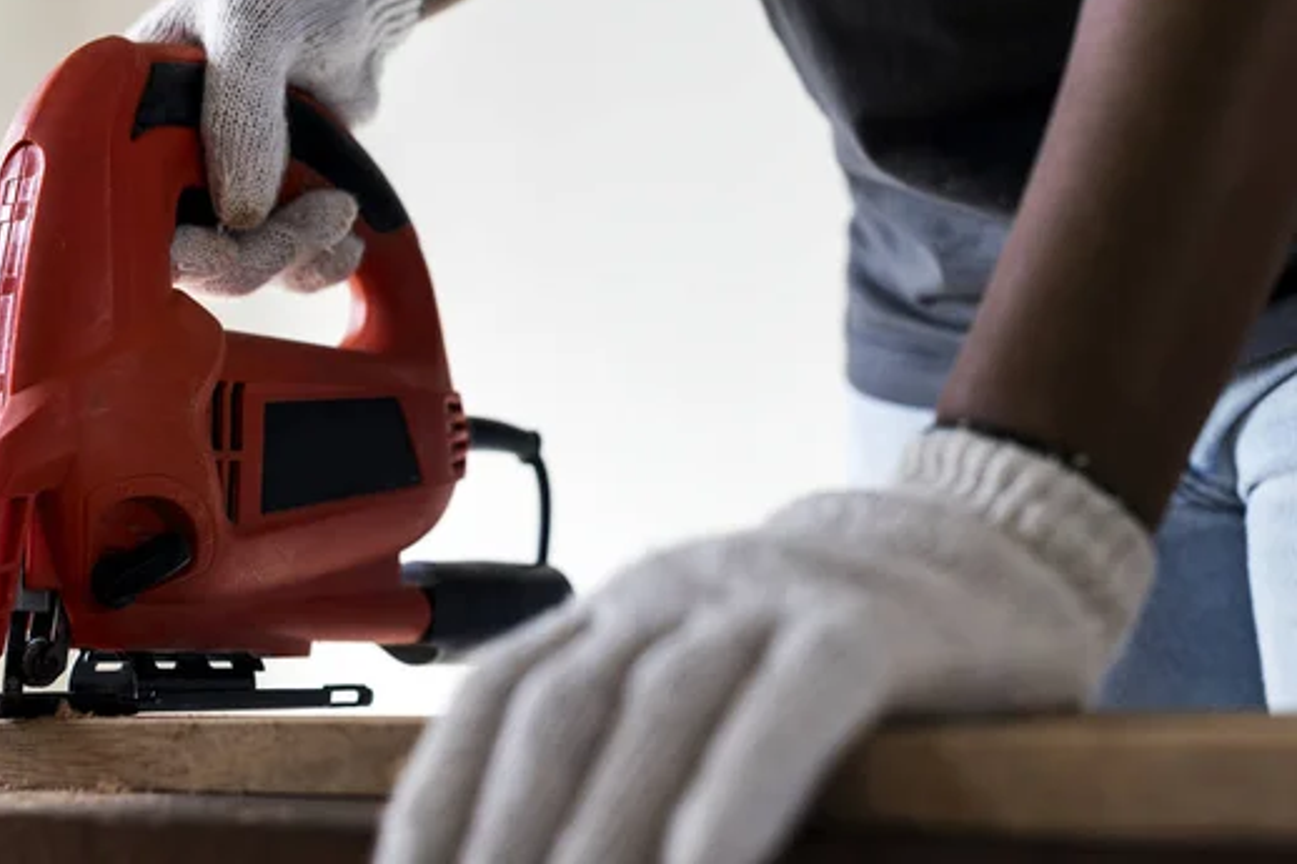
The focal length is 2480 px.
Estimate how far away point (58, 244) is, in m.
0.770
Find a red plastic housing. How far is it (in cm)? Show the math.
Pixel: (161, 404)
Opposite edges: (26, 103), (286, 654)
Size in the image = sqrt((286 - 26)^2 + (654 - 103)^2) = 609 px
Real size: about 19.4 cm
Depth = focal length * real size / size in the image = 2480 * 19.4 / 609 = 79.0 cm
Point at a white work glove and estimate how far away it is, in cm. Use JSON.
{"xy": [281, 46], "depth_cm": 83.7}
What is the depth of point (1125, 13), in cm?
57.6
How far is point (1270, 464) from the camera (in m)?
0.777
